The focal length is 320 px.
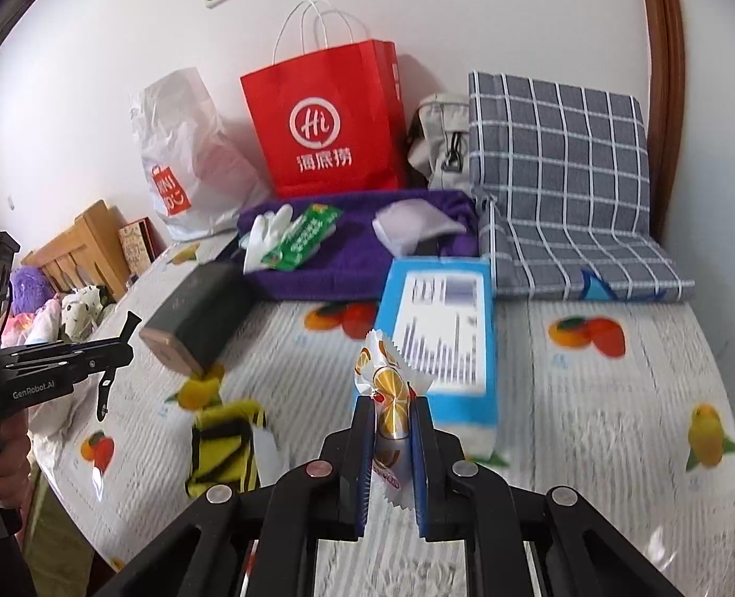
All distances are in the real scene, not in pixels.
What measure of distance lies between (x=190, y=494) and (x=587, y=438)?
0.308m

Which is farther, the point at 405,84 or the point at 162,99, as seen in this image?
the point at 405,84

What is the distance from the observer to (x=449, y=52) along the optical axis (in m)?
0.426

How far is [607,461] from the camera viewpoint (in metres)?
0.166

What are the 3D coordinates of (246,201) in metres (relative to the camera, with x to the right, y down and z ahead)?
(-0.222, -0.180, 0.547)

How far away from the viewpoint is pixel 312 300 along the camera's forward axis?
365 millimetres

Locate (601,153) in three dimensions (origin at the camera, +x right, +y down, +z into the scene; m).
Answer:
(0.307, -0.205, 0.321)

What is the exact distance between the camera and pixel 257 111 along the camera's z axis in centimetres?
45.7

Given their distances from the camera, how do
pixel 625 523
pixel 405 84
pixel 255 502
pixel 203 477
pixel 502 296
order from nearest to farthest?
pixel 255 502, pixel 625 523, pixel 203 477, pixel 502 296, pixel 405 84

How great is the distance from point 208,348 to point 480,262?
282 millimetres

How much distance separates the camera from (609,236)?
0.343 metres

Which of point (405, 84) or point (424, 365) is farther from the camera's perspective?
point (405, 84)

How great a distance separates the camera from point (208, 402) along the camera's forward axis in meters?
0.282

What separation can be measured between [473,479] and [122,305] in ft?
2.074

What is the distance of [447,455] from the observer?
0.081 metres

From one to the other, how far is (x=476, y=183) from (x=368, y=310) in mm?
207

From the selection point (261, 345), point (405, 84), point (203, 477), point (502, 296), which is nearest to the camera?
point (203, 477)

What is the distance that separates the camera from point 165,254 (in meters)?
0.588

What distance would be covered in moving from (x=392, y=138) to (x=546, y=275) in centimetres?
31.2

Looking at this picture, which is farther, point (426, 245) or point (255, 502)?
point (426, 245)

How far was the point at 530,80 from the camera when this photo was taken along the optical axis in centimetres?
32.7

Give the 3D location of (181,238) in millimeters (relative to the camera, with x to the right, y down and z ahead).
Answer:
(-392, -132, 596)

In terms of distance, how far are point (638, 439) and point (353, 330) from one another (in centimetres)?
28.1
